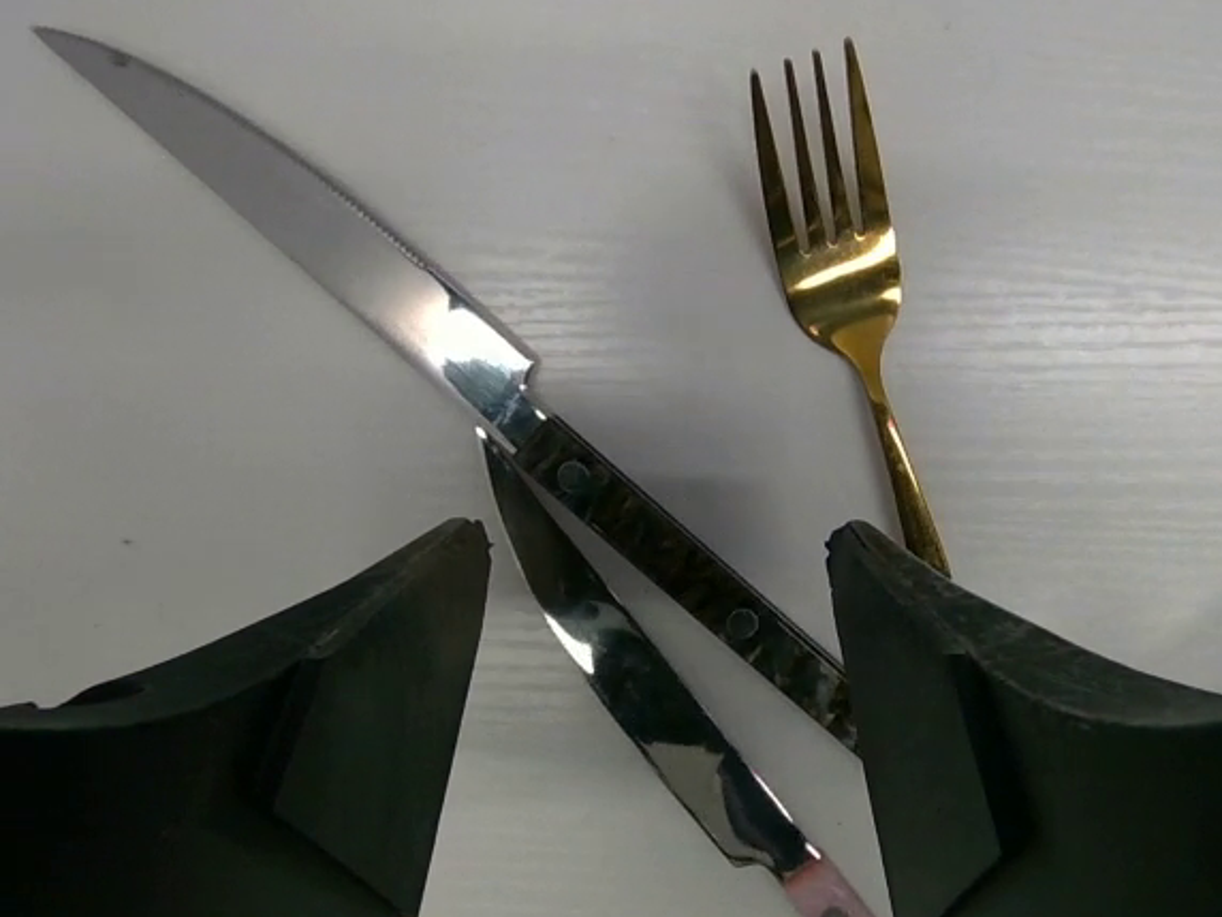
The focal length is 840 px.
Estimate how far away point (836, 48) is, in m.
0.161
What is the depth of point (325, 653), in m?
0.087
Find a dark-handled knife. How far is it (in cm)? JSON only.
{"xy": [315, 223], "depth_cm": 16.7}
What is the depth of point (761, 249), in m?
0.168
